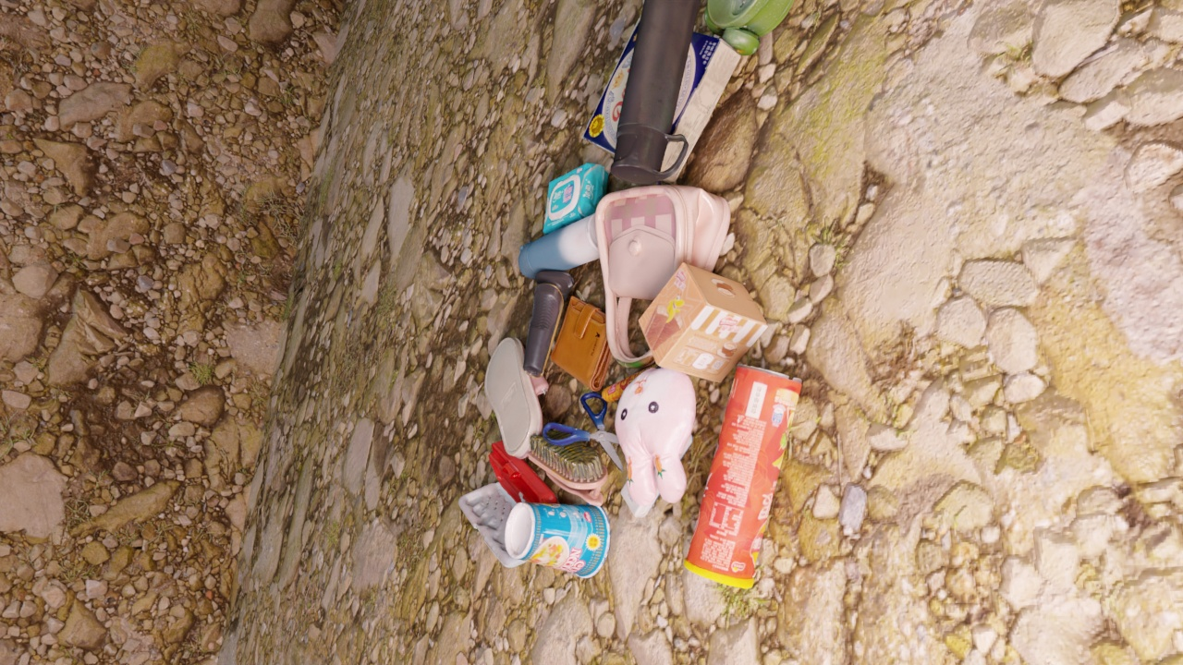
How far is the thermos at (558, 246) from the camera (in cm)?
129.3
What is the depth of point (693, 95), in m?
1.084
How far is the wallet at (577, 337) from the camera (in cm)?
121.4
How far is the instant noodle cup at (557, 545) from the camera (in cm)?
108.6
